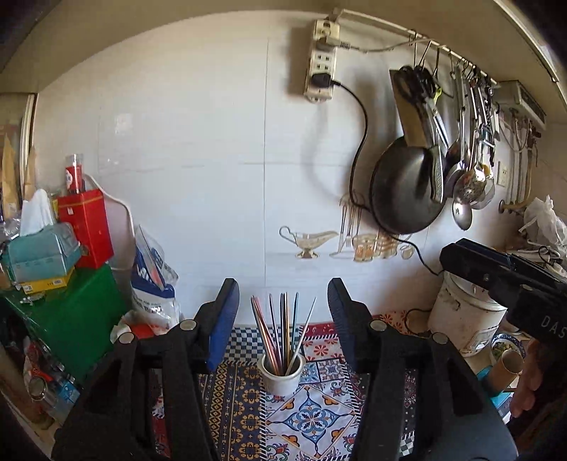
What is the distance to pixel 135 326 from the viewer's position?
1.225 ft

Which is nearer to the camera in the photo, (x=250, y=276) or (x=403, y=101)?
(x=403, y=101)

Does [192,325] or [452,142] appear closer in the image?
[192,325]

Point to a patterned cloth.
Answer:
(312,418)

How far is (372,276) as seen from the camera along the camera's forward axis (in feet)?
1.760

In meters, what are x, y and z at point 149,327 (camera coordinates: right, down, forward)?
(-0.311, 0.227, 0.394)

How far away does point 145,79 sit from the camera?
0.338 metres

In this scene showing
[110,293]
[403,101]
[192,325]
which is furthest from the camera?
[110,293]

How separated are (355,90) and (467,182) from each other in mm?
342

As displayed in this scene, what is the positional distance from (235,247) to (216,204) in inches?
4.16

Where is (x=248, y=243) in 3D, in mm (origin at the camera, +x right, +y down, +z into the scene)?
(-79, 33, 483)

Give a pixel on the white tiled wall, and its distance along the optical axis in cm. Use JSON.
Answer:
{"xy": [198, 149], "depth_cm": 40.9}

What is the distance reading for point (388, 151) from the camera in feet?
1.248

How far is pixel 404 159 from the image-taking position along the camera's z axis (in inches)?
14.52

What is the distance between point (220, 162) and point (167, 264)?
28.5cm

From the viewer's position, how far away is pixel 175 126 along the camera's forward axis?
0.387 m

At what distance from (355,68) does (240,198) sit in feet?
1.290

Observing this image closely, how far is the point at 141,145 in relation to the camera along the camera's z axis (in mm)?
390

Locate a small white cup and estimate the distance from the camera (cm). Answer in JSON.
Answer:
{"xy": [280, 378], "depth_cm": 35.0}

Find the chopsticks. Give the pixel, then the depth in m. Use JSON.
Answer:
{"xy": [285, 333], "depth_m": 0.428}

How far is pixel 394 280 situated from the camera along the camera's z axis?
0.548 metres
